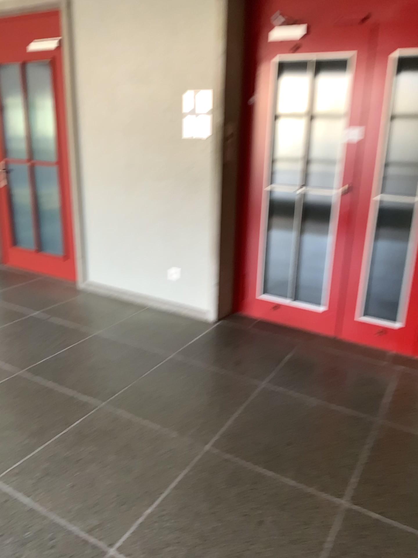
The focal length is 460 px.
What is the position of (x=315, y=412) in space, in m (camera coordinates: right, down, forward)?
(0.58, 0.74, 2.55)

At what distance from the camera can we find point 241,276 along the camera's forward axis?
3787mm

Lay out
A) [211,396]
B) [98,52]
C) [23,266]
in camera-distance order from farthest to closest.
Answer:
[23,266] → [98,52] → [211,396]

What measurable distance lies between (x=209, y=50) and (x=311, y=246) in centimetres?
155

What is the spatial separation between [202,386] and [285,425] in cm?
57

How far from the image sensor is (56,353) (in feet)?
10.2

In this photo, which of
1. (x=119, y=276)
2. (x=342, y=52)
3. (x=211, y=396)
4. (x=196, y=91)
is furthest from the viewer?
(x=119, y=276)

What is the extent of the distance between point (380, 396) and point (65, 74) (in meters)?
3.52

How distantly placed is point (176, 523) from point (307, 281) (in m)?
2.13

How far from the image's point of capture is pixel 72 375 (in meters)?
2.84

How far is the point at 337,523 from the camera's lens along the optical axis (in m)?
1.83

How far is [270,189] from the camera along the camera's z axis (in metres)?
3.50

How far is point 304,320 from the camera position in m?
3.60

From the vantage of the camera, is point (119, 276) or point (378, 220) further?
point (119, 276)

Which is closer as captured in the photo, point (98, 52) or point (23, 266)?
point (98, 52)

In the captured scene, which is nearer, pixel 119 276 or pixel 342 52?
pixel 342 52

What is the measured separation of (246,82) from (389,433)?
247 cm

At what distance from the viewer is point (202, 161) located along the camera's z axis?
3.45 m

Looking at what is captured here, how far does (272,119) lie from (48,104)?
84.2 inches

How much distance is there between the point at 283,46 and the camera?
3.17 meters

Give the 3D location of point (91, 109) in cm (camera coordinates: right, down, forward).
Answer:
(-98, -140, 387)

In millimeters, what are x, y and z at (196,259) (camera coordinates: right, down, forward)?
(-111, -143, 3707)

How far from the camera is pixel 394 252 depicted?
124 inches
